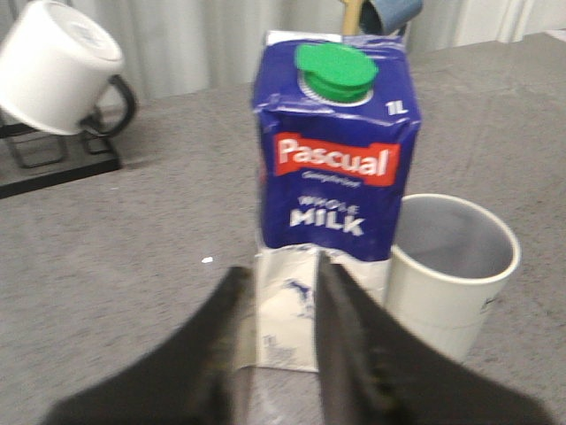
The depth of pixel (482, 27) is 89.3 cm.
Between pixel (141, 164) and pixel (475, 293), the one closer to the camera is pixel (475, 293).
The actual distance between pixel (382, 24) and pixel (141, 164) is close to 34.0 cm.
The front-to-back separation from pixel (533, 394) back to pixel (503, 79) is 45.9 cm.
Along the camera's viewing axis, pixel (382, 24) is 54.7 cm out.
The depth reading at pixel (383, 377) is 6.6 cm.
